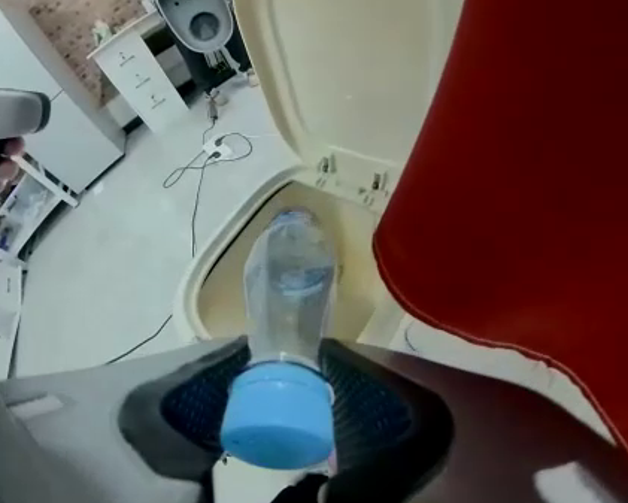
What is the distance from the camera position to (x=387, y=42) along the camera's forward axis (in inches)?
4.74

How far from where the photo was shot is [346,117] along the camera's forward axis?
0.20 metres

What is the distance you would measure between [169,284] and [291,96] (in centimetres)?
78.8

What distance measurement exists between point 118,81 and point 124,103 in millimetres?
588

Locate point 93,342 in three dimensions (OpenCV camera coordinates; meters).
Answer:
(-0.932, 0.425, 0.683)

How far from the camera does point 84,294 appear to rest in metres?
0.80

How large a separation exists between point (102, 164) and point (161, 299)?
1361 millimetres

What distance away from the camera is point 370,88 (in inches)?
6.37

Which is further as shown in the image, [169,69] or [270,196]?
[169,69]

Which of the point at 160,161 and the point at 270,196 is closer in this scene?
the point at 270,196

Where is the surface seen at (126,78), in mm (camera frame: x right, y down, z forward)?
(-1191, -1111, 909)

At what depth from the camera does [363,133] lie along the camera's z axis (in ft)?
0.68

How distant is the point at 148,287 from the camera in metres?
0.75

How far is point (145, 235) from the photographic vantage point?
86.4cm

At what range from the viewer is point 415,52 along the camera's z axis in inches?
4.61

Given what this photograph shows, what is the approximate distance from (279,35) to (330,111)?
88 millimetres

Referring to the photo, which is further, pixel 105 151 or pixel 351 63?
pixel 105 151

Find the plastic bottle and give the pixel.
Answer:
(288, 279)
